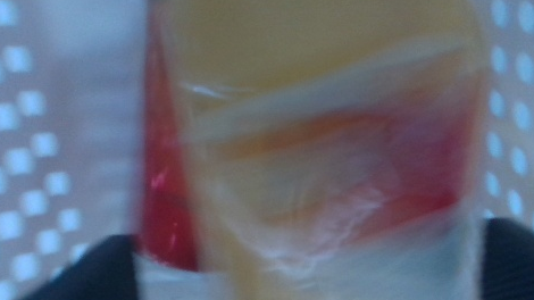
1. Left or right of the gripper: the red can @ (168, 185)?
left
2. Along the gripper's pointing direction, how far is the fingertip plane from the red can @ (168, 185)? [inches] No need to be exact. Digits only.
4
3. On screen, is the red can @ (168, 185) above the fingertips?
yes
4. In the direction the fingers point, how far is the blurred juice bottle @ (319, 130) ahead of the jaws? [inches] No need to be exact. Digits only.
4
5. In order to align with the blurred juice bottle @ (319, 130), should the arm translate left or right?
right
